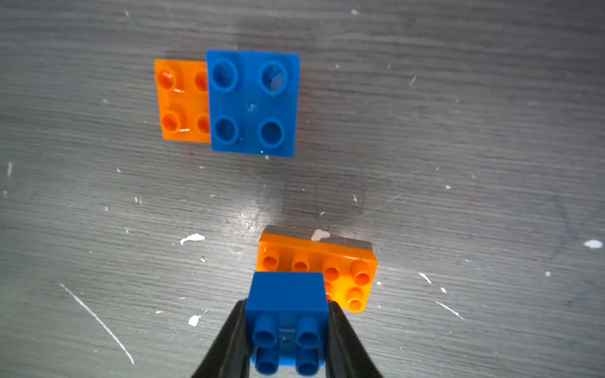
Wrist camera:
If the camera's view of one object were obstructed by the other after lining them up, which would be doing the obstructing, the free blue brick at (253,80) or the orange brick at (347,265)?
The free blue brick.

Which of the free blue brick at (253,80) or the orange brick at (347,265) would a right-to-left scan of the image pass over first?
The orange brick.

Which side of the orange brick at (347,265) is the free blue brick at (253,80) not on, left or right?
Right.

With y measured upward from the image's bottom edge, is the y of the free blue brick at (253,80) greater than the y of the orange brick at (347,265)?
Yes.

